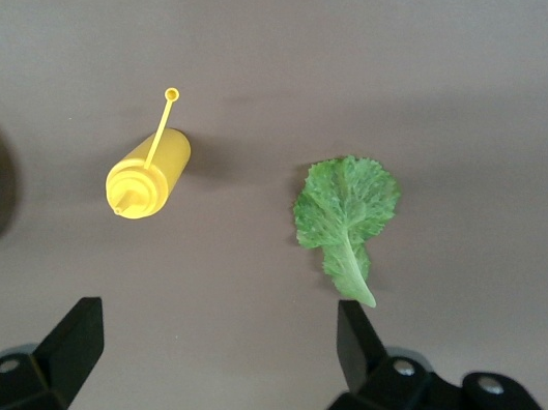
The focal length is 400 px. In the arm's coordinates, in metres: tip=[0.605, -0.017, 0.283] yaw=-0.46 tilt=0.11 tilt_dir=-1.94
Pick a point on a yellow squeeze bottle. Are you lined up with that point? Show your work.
Yellow squeeze bottle: pixel (146, 177)
Going straight down, the gripper lands at: (234, 159)
Offset right in the picture ≈ -0.061 m
Offset up in the picture ≈ 0.020 m (as if seen from straight overhead; perspective puts the point's pixel below the landing spot)
Picture right, in the arm's axes = (cos(yaw), sin(yaw)) = (cos(-0.46), sin(-0.46)) = (0.896, -0.444)
Picture up, in the arm's axes = (-sin(yaw), cos(yaw)) = (0.444, 0.896)
Move = offset right * picture right + offset up * picture up = -0.061 * (0.896, -0.444) + 0.020 * (0.444, 0.896) = (-0.046, 0.045) m
Target = tip + move = (0.605, -0.017) + (-0.046, 0.045) = (0.559, 0.028) m
Length of the move = sqrt((-0.046)^2 + 0.045^2) = 0.064 m
Lined up (within 0.02 m)? 0.064 >= 0.02, so no
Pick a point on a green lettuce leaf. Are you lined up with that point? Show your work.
Green lettuce leaf: pixel (346, 213)
Going straight down, the gripper lands at: (234, 159)
Offset right in the picture ≈ 0.121 m
Offset up in the picture ≈ -0.058 m
Picture right, in the arm's axes = (cos(yaw), sin(yaw)) = (cos(-0.46), sin(-0.46)) = (0.896, -0.444)
Picture up, in the arm's axes = (-sin(yaw), cos(yaw)) = (0.444, 0.896)
Move = offset right * picture right + offset up * picture up = 0.121 * (0.896, -0.444) + (-0.058) * (0.444, 0.896) = (0.083, -0.106) m
Target = tip + move = (0.605, -0.017) + (0.083, -0.106) = (0.688, -0.123) m
Length of the move = sqrt(0.083^2 + (-0.106)^2) = 0.135 m
Lined up (within 0.02 m)? 0.135 >= 0.02, so no
